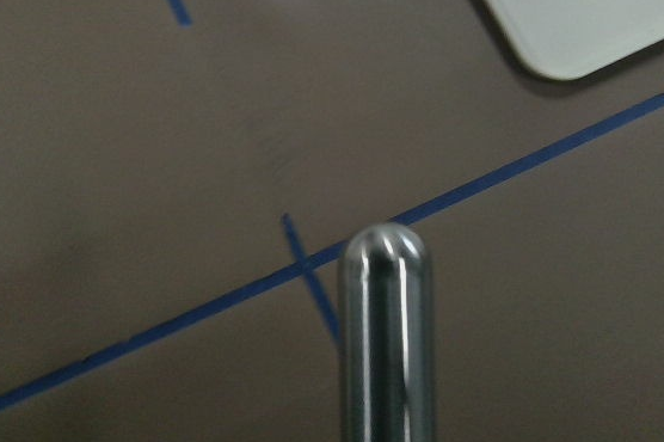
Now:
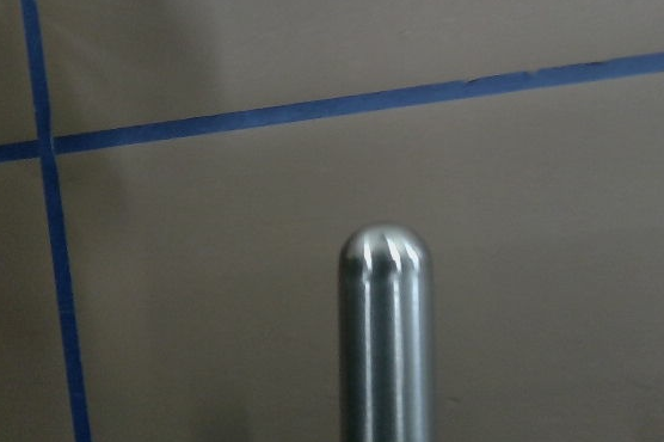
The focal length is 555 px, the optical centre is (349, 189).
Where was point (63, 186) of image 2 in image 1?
out of view
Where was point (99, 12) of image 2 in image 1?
out of view
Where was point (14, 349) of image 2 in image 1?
out of view
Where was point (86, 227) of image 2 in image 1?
out of view
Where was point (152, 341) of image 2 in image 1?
out of view
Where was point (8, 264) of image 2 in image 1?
out of view
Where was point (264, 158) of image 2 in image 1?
out of view
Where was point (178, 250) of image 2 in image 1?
out of view
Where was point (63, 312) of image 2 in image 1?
out of view
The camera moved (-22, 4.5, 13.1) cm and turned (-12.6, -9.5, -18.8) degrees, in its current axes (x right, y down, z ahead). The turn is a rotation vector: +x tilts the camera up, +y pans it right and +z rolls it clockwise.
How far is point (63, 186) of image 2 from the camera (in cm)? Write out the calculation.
Same point in image 1: out of view, so can't triangulate
Depth ≈ 31.3 cm
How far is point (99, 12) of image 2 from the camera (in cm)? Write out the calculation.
Same point in image 1: out of view, so can't triangulate
Depth ≈ 30.9 cm
